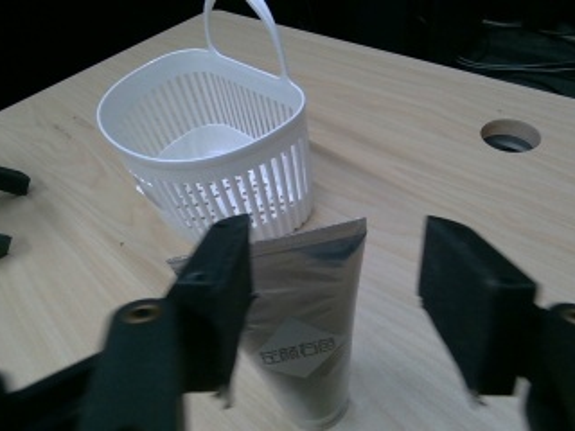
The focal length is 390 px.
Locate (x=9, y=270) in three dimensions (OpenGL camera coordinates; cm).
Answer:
(-23.2, -4.6, -33.1)

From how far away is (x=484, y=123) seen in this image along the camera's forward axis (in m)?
0.36

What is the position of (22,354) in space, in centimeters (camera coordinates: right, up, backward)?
(-18.4, -9.7, -27.4)

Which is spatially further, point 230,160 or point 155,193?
point 155,193

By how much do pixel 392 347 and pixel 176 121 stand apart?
0.26 metres

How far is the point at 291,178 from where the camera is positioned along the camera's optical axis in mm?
264

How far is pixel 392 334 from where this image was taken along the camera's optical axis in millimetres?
242

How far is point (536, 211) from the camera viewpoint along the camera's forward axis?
0.942 feet

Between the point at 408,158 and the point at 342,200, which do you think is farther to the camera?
the point at 408,158

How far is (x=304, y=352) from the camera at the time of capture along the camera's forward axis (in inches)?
6.09

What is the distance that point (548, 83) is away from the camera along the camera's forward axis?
152.3 centimetres

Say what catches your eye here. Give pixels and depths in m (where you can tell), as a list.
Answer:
- tube (304, 309): 0.132 m
- basket (214, 148)

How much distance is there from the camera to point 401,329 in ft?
0.80

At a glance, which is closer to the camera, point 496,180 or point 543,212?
point 543,212

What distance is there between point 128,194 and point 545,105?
40.9 cm

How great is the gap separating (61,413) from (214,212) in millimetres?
200

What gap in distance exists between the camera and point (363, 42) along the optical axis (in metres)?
1.52

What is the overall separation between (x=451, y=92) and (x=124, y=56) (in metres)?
0.47
